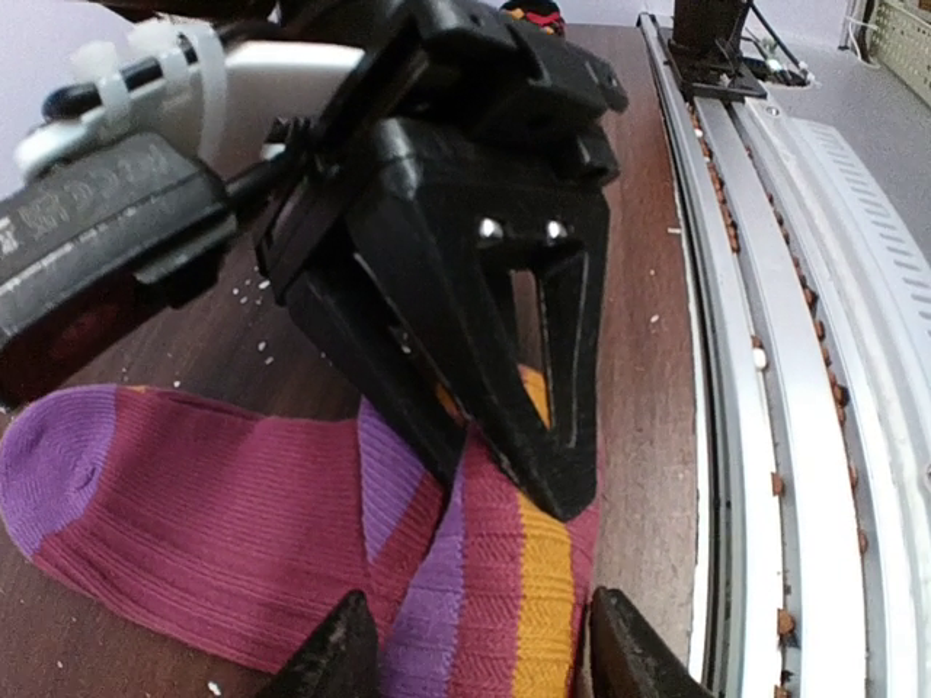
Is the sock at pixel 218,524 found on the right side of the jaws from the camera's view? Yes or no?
No.

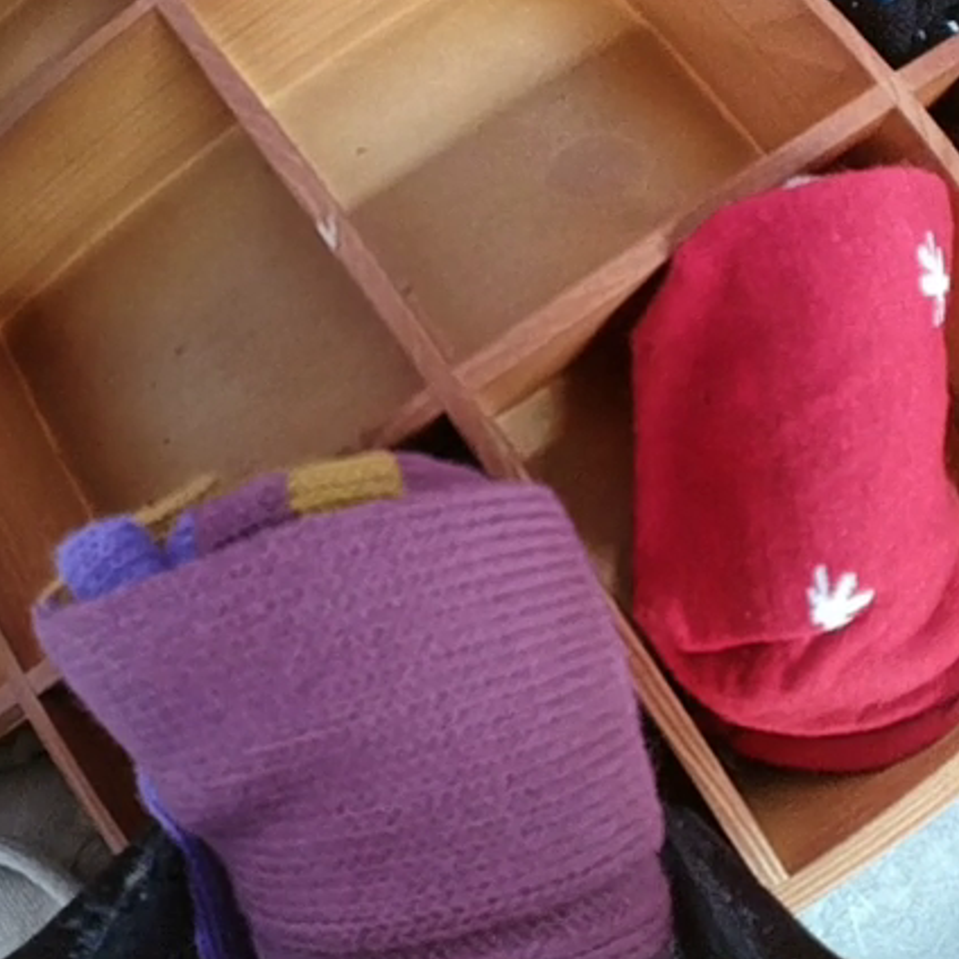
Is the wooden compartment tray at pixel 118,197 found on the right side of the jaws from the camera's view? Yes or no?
No.

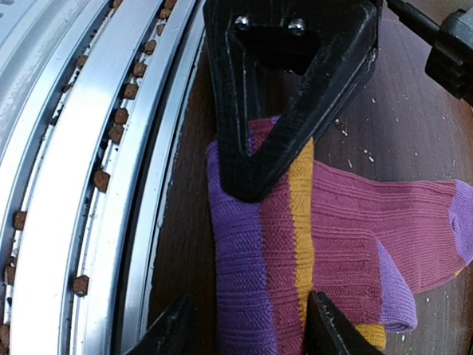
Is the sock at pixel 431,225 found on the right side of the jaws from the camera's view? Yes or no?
Yes.

